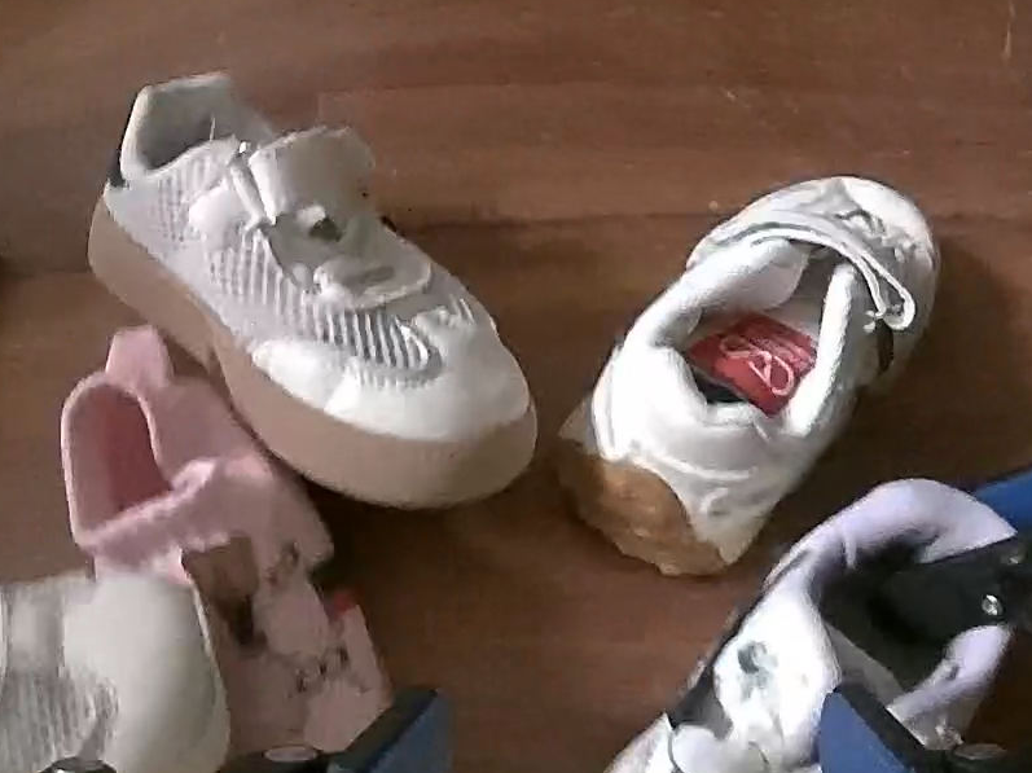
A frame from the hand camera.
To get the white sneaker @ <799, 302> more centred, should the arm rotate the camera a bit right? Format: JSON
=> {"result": "yes"}
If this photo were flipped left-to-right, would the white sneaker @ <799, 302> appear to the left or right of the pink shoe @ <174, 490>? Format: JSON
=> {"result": "left"}
